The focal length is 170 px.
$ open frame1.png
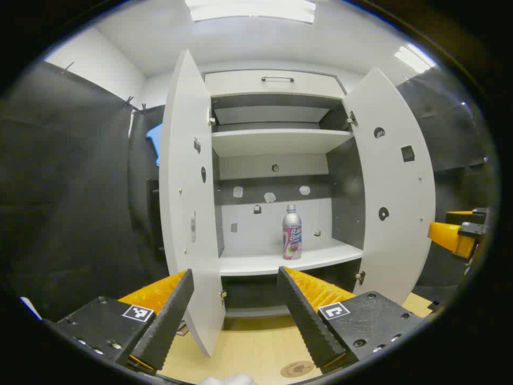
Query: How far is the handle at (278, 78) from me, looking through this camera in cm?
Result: 45.0 cm
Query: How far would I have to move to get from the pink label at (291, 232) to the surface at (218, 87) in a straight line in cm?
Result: 56.4 cm
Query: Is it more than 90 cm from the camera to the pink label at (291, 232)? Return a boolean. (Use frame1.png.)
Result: False
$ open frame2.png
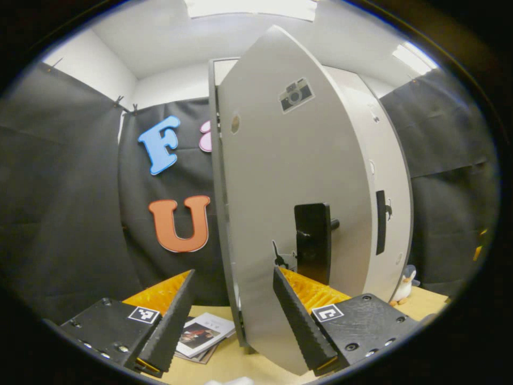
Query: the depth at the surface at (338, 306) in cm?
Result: 6.3 cm
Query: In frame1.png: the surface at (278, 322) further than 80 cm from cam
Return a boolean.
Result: False
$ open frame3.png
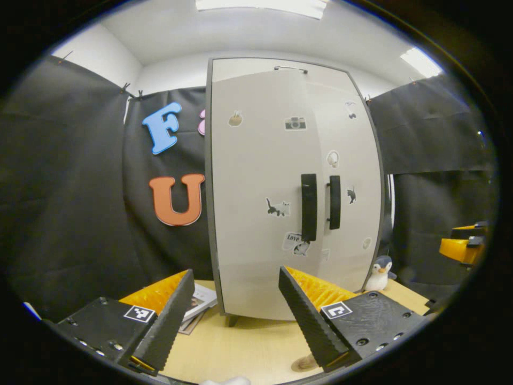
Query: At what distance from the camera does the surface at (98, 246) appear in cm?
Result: 50.0 cm
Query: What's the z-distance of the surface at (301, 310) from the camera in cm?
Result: 8.2 cm
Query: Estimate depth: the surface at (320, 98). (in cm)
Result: 39.3 cm
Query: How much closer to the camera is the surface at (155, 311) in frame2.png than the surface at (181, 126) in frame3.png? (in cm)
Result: 78.6 cm
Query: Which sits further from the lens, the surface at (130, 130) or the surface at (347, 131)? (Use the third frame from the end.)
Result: The surface at (130, 130)
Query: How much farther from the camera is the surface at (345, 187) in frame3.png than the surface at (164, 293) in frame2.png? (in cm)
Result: 32.1 cm
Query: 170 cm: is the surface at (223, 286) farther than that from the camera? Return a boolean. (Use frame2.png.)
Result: False
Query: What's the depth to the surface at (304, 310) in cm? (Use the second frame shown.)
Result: 7.1 cm
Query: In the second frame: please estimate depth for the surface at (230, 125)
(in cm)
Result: 30.1 cm
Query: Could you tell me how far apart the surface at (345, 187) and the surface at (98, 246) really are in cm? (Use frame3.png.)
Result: 101.0 cm
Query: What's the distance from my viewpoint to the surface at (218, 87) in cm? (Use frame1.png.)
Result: 43.9 cm
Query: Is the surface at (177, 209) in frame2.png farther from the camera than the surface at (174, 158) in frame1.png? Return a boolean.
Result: True
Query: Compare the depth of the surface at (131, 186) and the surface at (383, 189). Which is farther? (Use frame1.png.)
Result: The surface at (131, 186)
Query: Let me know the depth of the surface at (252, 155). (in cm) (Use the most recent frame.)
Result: 36.7 cm
